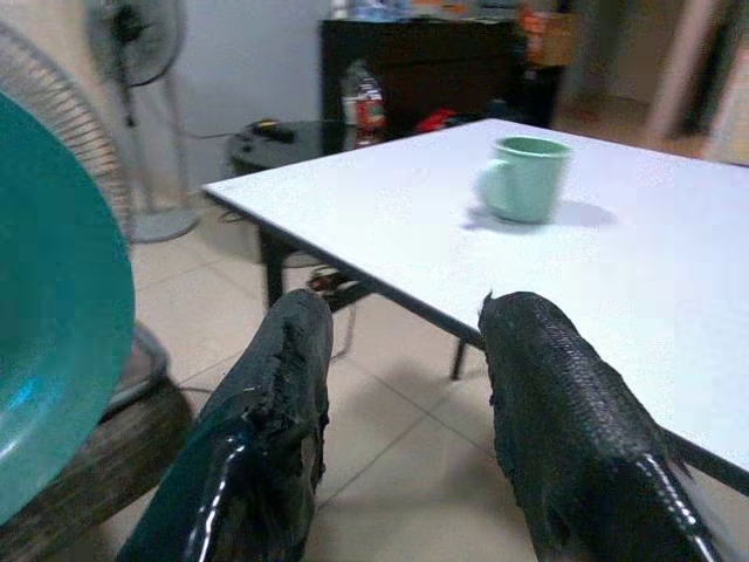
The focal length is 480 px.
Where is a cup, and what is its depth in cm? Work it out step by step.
Position in the image: (519, 182)
Opposite edges: (486, 166), (559, 189)
Apparent span = sqrt((559 - 486)^2 + (189 - 166)^2) = 77 px
Physical span ≈ 8.0 cm
Depth = focal length * physical span / apparent span = 480 * 8.0 / 77 = 49.9 cm
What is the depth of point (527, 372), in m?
0.08
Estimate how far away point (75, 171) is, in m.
0.24
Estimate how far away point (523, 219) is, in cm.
51.1
